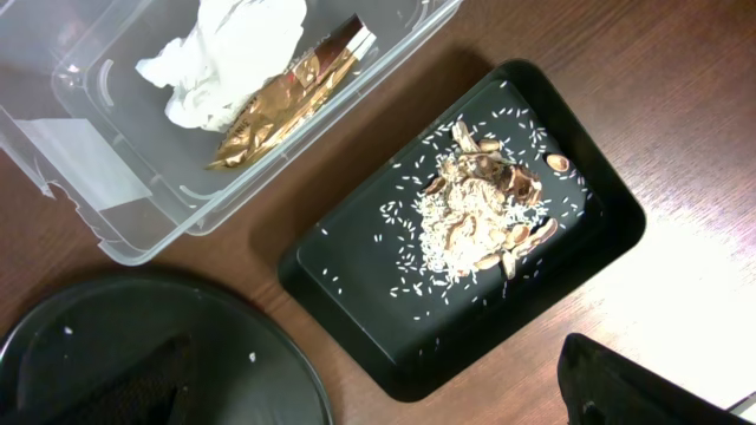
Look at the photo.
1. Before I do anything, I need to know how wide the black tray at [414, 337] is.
About 7.5 inches.
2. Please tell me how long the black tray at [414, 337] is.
About 11.1 inches.
